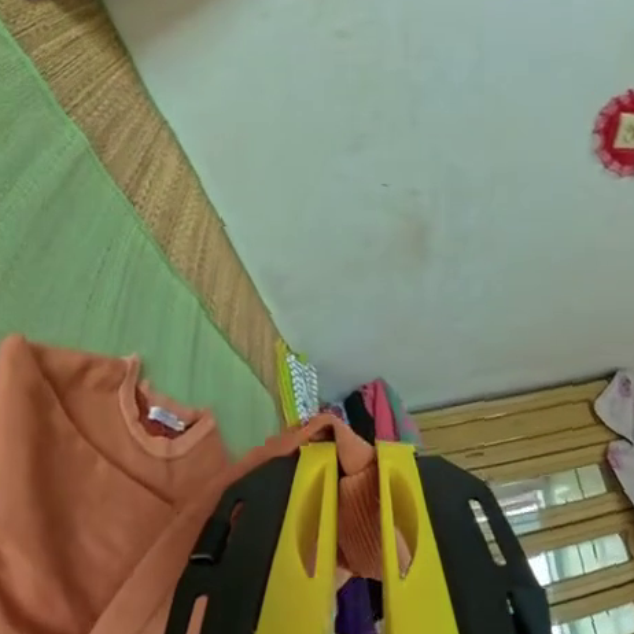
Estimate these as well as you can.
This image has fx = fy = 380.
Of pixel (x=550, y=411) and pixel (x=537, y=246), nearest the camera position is pixel (x=537, y=246).
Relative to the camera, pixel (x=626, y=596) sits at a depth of 115.7 cm.
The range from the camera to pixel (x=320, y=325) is 142.3 cm.
